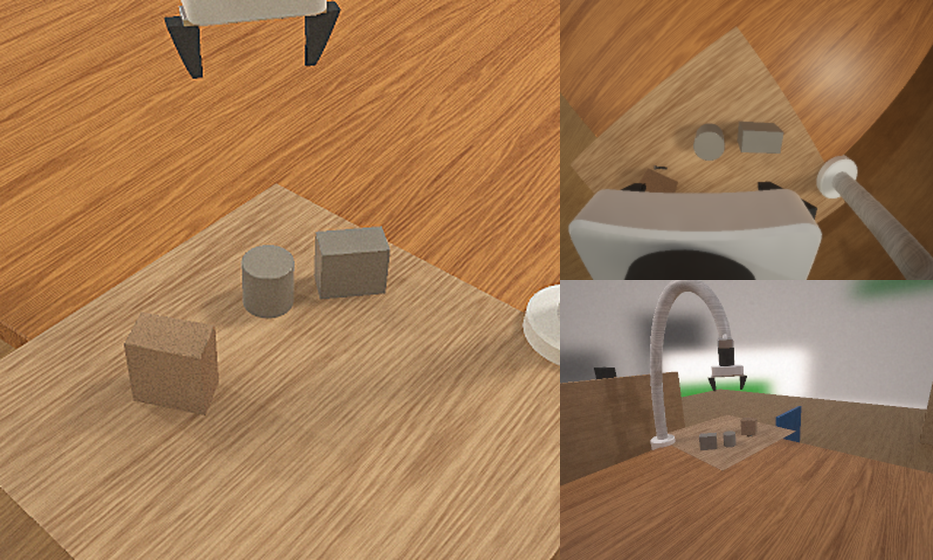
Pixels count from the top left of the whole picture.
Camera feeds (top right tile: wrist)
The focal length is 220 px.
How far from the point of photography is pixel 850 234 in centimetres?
56.2

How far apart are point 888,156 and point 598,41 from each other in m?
0.87

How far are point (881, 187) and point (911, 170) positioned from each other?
0.11 m

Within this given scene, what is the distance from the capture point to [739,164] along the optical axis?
0.38 metres

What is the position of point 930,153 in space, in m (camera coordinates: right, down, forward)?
(0.582, 0.065, 0.516)

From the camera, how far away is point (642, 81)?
0.31m

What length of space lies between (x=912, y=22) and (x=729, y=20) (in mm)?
428

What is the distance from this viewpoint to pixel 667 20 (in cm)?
28.4

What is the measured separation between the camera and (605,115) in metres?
0.32

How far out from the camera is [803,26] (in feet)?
1.05

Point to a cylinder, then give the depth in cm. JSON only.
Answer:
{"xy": [709, 142], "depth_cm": 31.1}

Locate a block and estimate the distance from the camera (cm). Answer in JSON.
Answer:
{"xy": [760, 137], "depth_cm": 31.4}

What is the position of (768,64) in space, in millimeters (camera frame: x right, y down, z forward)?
(37, -120, 333)

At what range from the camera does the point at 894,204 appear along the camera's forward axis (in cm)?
51.8

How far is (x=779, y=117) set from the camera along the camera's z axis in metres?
0.36
